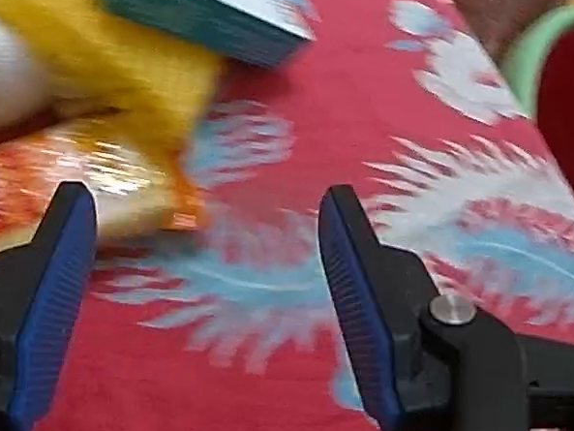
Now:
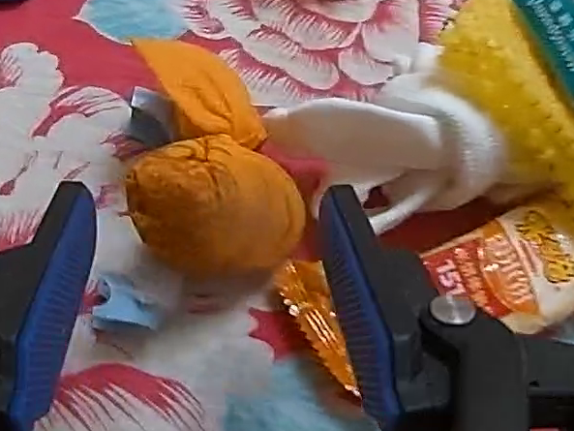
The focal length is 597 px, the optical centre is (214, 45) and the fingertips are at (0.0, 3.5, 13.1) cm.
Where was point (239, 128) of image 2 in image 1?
out of view
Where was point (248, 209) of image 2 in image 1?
out of view
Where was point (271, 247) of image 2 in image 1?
out of view
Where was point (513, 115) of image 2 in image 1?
[30, 25]
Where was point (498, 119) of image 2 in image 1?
[17, 31]
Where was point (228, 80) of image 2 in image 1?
out of view
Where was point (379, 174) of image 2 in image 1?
out of view
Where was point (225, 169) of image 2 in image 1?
out of view
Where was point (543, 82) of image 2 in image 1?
out of view
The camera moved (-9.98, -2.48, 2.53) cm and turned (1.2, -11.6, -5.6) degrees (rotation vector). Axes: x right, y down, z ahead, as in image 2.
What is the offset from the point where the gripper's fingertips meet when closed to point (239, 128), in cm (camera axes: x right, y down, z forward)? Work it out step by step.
In image 1: out of view, so can't triangulate
Depth ≈ 15.4 cm
Right of the camera = (x - centre x) * depth / focal length = (239 - 214) * 15.4 / 597 = 0.6 cm
Down from the camera = (y - centre y) * depth / focal length = (128 - 45) * 15.4 / 597 = 2.1 cm
From the fingertips = (right, down, depth) - fingertips = (0.6, 2.1, 15.4) - (0.0, 3.5, 13.1) = (0.6, -1.4, 2.3) cm
Between the fingers? no
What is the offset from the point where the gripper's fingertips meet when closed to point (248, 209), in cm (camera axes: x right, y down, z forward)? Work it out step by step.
In image 1: out of view, so can't triangulate
Depth ≈ 13.5 cm
Right of the camera = (x - centre x) * depth / focal length = (248 - 214) * 13.5 / 597 = 0.8 cm
Down from the camera = (y - centre y) * depth / focal length = (209 - 45) * 13.5 / 597 = 3.7 cm
From the fingertips = (right, down, depth) - fingertips = (0.8, 3.7, 13.5) - (0.0, 3.5, 13.1) = (0.8, 0.2, 0.4) cm
Between the fingers? yes
